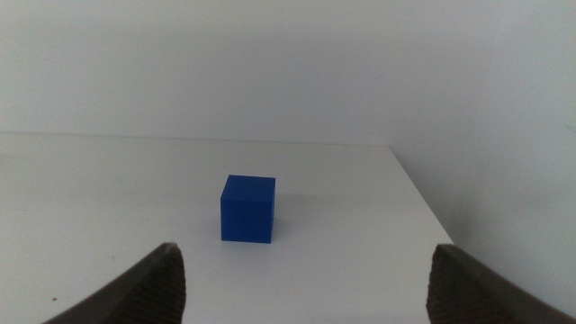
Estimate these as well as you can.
**How should I move, left or right, to get my gripper in line with the blue cube at (247, 199)?**
left

**depth from camera for the blue cube at (247, 199)**
15.5 inches

